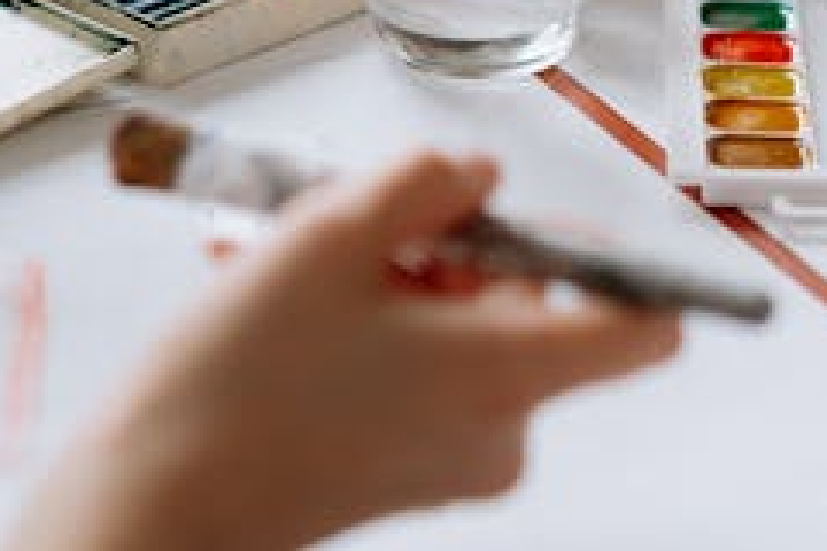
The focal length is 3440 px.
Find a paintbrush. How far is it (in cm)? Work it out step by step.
Pixel: (463, 246)
Edge pixels: (111, 142), (766, 315)
Size in the image = sqrt((766 - 111)^2 + (315 - 142)^2) = 677 px
Actual size: about 16.7 cm
Depth = focal length * actual size / size in the image = 3440 * 16.7 / 677 = 84.9 cm
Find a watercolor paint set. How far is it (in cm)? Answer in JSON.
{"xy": [818, 63], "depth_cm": 108.4}
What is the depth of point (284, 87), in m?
1.06
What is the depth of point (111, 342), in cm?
93.6
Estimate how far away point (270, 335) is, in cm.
79.6
